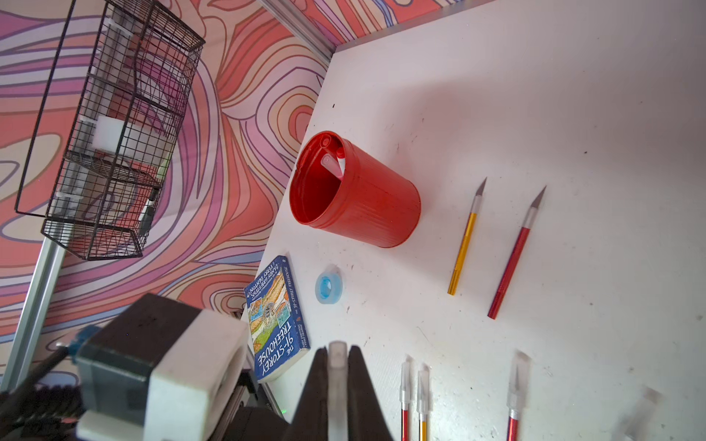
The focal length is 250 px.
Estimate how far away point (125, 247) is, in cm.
46.8
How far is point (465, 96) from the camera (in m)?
0.343
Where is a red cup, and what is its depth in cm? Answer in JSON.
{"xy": [366, 207], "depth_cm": 27.9}
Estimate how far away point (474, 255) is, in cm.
28.8
